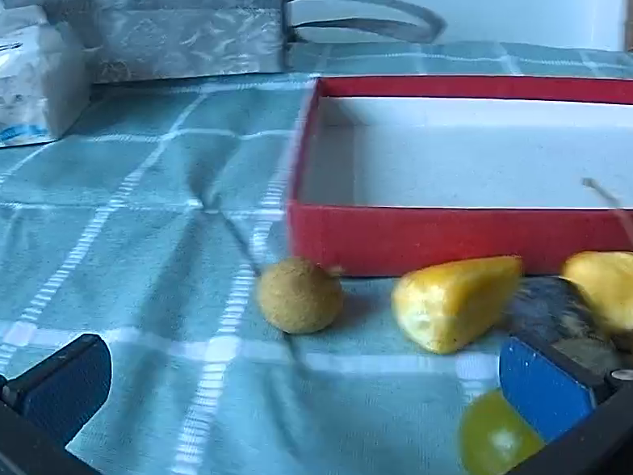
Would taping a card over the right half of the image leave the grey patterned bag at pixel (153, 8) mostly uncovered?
yes

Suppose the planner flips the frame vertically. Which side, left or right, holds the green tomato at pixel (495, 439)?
right

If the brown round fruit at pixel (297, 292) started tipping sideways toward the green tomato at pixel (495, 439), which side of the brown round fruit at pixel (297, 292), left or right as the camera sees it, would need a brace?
right

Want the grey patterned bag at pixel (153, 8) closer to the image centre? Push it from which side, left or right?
left

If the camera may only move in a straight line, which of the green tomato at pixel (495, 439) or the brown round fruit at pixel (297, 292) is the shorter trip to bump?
the green tomato

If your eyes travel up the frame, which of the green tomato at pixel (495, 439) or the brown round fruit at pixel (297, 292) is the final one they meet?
the brown round fruit

